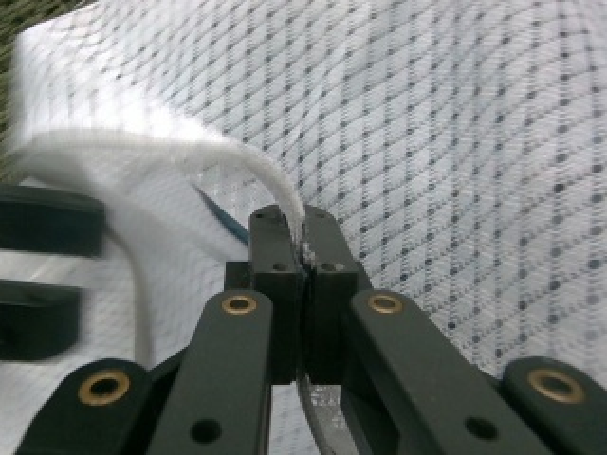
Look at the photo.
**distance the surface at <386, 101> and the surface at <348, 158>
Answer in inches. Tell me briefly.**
1.0 inches or so.

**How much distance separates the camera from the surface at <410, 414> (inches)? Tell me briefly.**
About 2.1 inches.

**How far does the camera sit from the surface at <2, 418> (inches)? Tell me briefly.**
6.2 inches from the camera.

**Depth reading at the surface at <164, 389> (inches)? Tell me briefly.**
2.4 inches or so.

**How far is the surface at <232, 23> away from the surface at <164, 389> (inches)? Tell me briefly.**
Looks like 5.4 inches.

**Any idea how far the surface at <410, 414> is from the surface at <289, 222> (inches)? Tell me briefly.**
Approximately 2.2 inches.

